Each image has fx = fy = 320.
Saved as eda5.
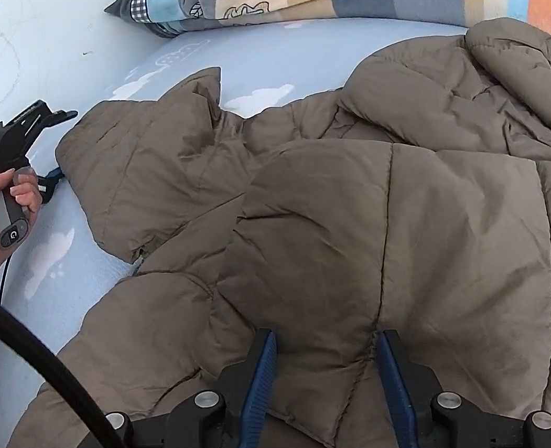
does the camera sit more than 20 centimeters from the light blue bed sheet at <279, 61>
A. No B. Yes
B. Yes
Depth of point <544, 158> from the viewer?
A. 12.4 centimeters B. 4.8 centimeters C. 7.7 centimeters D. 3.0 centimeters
A. 12.4 centimeters
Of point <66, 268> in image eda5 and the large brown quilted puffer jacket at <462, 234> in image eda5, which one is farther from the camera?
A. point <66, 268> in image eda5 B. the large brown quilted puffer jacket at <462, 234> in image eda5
A. point <66, 268> in image eda5
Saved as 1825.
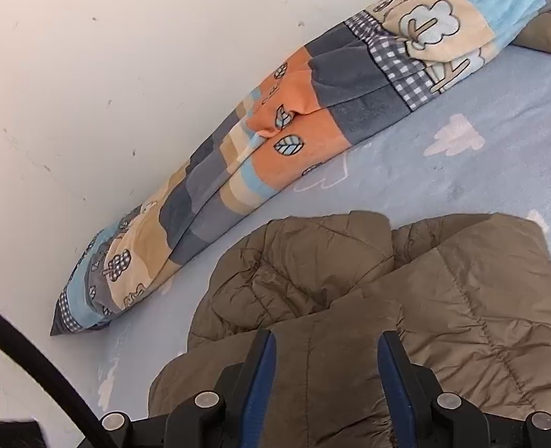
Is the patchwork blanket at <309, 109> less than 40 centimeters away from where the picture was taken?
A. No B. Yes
A. No
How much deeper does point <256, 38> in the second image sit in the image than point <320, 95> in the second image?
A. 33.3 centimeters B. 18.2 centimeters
A. 33.3 centimeters
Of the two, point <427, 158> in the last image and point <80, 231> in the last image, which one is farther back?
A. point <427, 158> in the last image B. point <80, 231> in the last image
B. point <80, 231> in the last image
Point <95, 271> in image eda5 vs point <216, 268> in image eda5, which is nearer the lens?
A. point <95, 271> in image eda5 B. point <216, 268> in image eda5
B. point <216, 268> in image eda5
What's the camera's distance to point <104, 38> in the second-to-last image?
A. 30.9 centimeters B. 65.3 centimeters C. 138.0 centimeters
B. 65.3 centimeters
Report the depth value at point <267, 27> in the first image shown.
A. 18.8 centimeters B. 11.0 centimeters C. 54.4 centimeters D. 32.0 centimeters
C. 54.4 centimeters
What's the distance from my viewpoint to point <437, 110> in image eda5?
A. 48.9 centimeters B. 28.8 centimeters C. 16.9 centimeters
C. 16.9 centimeters
